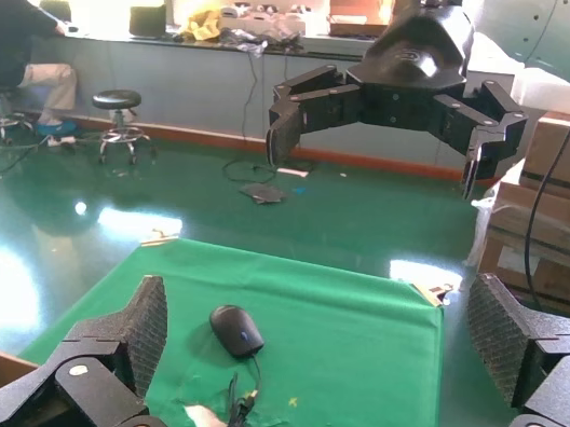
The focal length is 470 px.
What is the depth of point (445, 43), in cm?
34.7
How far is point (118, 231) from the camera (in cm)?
256.7
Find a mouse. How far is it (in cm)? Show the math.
Pixel: (235, 329)
Edge pixels: (220, 306), (252, 355)
Size in pixels = sqrt((252 - 220)^2 + (355 - 306)^2) = 59 px
True size: about 9.2 cm
Distance from the camera = focal length * true size / size in pixels = 470 * 9.2 / 59 = 73.3 cm
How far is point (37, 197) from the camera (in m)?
2.849
